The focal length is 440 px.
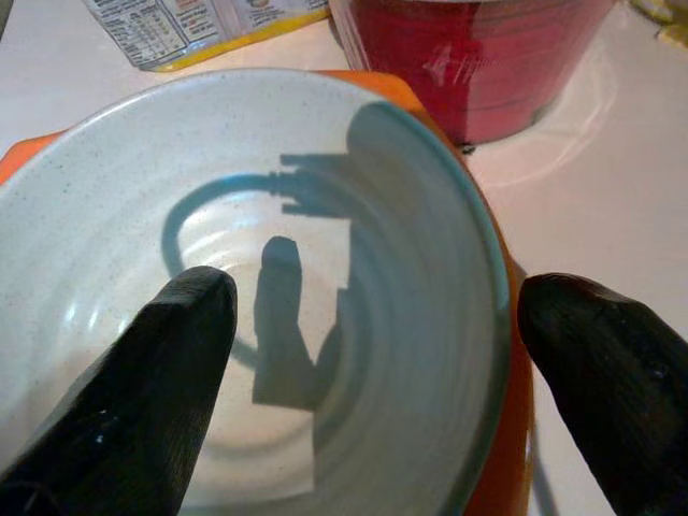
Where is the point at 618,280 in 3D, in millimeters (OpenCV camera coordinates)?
(100, 9, 158)

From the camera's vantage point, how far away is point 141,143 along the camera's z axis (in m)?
0.137

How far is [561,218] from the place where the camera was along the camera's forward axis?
173 millimetres

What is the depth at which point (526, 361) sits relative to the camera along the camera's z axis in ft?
0.306

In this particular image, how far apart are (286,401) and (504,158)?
13.4cm

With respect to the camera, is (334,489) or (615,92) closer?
(334,489)

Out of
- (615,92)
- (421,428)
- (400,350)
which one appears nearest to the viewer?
(421,428)

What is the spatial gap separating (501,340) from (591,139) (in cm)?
13.7

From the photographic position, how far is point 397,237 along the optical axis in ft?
0.441

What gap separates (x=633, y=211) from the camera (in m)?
0.169

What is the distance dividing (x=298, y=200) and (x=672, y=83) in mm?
175

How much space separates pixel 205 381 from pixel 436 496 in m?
0.049

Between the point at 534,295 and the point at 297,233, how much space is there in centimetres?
8.8

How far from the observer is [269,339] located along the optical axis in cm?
15.0

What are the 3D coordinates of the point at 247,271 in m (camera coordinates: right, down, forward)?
(-0.034, 0.006, 0.157)

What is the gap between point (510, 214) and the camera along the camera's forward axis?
0.177 meters

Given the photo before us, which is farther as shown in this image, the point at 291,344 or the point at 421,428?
the point at 291,344

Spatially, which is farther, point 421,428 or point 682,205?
point 682,205

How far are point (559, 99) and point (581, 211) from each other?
0.194 feet

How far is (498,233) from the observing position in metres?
0.102

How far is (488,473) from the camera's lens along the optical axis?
0.278 feet

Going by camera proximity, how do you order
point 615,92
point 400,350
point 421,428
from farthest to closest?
point 615,92, point 400,350, point 421,428

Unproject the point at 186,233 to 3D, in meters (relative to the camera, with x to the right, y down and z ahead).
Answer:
(-0.055, -0.007, 0.154)
